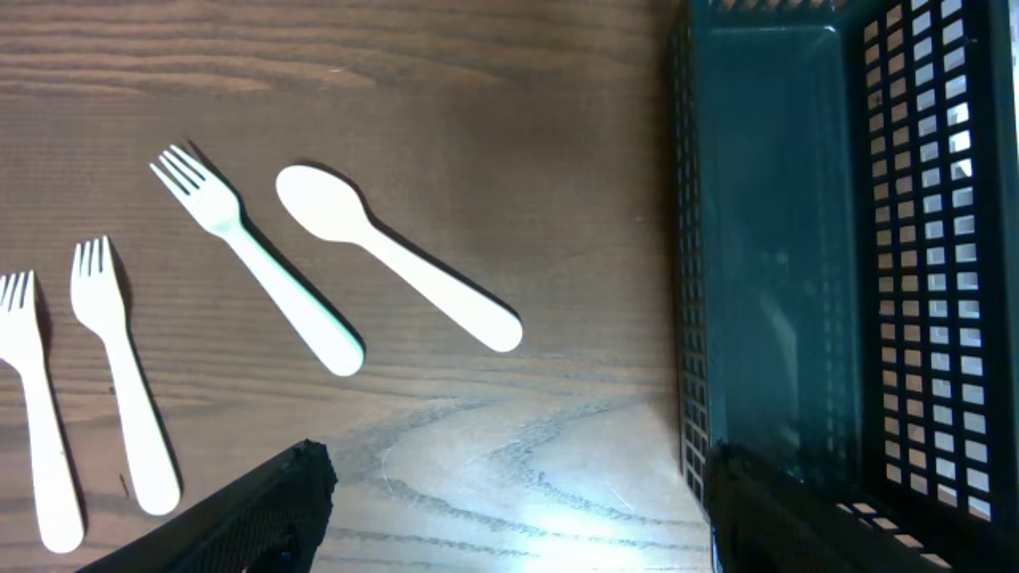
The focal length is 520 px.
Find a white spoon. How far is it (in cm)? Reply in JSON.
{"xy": [320, 199], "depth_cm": 29.2}
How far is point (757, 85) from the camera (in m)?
0.292
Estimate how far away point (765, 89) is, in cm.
29.2
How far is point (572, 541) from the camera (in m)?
0.289
